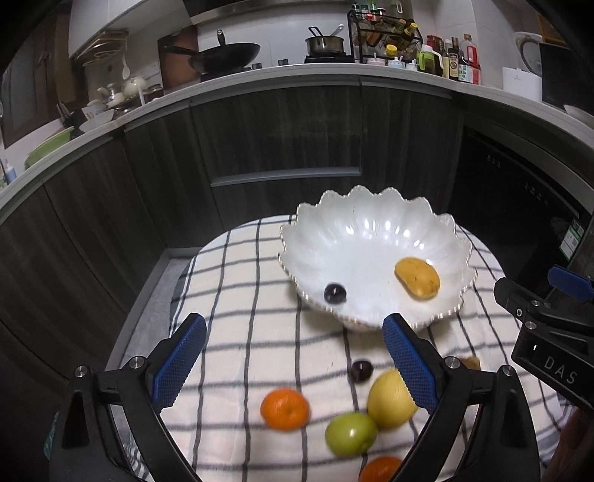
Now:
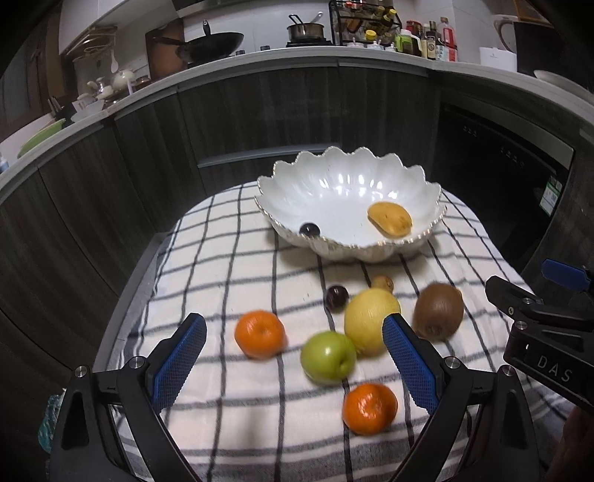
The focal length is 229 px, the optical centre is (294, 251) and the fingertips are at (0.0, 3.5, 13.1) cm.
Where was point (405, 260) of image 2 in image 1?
[430, 326]
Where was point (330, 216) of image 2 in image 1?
[355, 271]
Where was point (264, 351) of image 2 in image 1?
[289, 426]
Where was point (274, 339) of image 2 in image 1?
[300, 417]
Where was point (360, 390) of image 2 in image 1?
[377, 462]
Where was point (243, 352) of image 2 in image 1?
[268, 423]
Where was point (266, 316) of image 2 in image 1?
[293, 395]
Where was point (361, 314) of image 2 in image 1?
[386, 397]
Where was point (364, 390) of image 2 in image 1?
[381, 463]
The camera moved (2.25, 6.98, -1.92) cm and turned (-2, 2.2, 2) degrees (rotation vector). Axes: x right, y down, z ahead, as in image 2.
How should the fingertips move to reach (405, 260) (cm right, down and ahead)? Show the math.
Same point in image 1: (430, 326)
Lens distortion: too large to triangulate
Depth: about 28.6 cm
Right of the camera: about 15.2 cm
Down from the camera: about 1.2 cm
Offset = (right, down, depth) - fingertips = (15.2, 1.2, 28.6) - (0.0, 3.5, 13.1) = (15.2, -2.3, 15.5) cm
Is that point where the fingertips would close? no
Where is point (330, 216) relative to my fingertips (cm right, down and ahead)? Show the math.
Same point in image 1: (355, 271)
Lens distortion: small
With the camera's turn undone = (355, 271) rotated by (2, -2.2, -2) degrees = (346, 261)
Parallax in y = 261 - 216 = 45 px
Pixels from centre = 261 - 251 = 10 px
Depth = (focal length * move down - pixels from centre * move ahead) / parallax = (229 * 6.98 - 10 * (-1.92)) / 45 = (1598.42 - (-19.2)) / 45 = 1617.62 / 45 = 35.9 cm
Right of the camera = (x - centre x) * depth / focal length = (330 - 294) * 35.9 / 229 = 5.6 cm
Down from the camera = (y - centre y) * depth / focal length = (216 - 251) * 35.9 / 229 = -5.5 cm
Offset = (right, down, depth) - fingertips = (5.6, -5.5, 35.9) - (0.0, 3.5, 13.1) = (5.6, -9.0, 22.8) cm
Is that point where the fingertips would close? no
